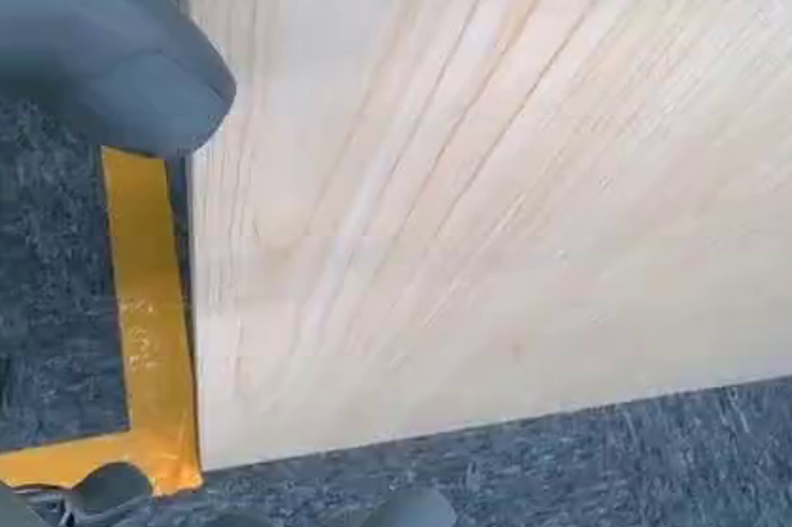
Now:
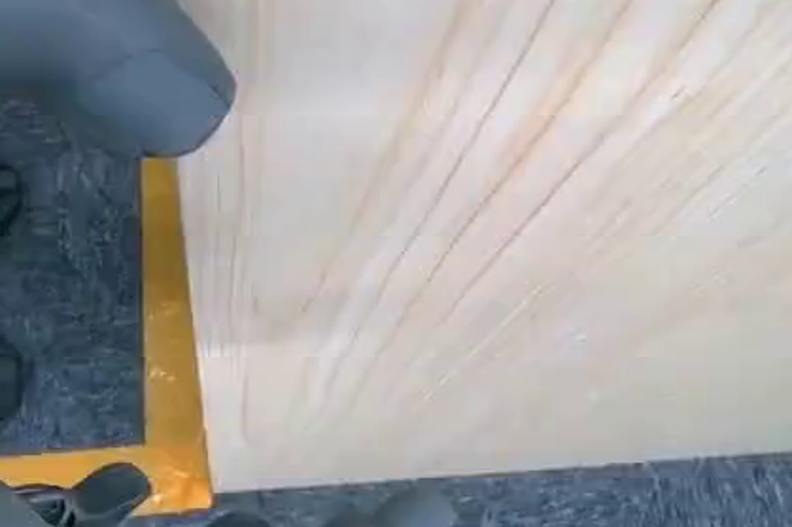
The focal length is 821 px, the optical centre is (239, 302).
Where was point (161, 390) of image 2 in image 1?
[142, 375]
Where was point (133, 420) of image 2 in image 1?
[116, 407]
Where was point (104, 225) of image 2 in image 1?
[71, 219]
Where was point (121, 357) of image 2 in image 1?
[99, 347]
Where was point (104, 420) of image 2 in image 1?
[87, 409]
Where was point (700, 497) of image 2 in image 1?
[671, 432]
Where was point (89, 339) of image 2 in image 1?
[65, 331]
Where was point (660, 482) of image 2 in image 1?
[633, 421]
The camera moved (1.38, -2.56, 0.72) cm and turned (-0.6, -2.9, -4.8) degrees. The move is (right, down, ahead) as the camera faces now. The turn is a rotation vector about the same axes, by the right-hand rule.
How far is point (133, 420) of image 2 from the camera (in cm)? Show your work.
Same point in image 1: (116, 407)
Lens distortion: small
Without the rotation = (116, 407) rotated by (0.6, 2.9, 4.8) degrees = (150, 389)
Parallax in y = 389 − 420 = -31 px
Pixels from centre = 389 − 302 = 87 px
Depth = (focal length × move down − pixels from centre × move ahead) ÷ parallax = (821 × (-2.56) − 87 × 0.72) ÷ (-31) = (-2101.76 − 62.64) ÷ (-31) = -2164.4 ÷ (-31) = 69.8 cm
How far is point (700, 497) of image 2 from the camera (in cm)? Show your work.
Same point in image 1: (671, 432)
Lens distortion: small
Without the rotation = (671, 432) rotated by (0.6, 2.9, 4.8) degrees = (712, 465)
Parallax in y = 465 − 497 = -32 px
Pixels from centre = 465 − 302 = 163 px
Depth = (focal length × move down − pixels from centre × move ahead) ÷ parallax = (821 × (-2.56) − 163 × 0.72) ÷ (-32) = (-2101.76 − 117.36) ÷ (-32) = -2219.12 ÷ (-32) = 69.3 cm
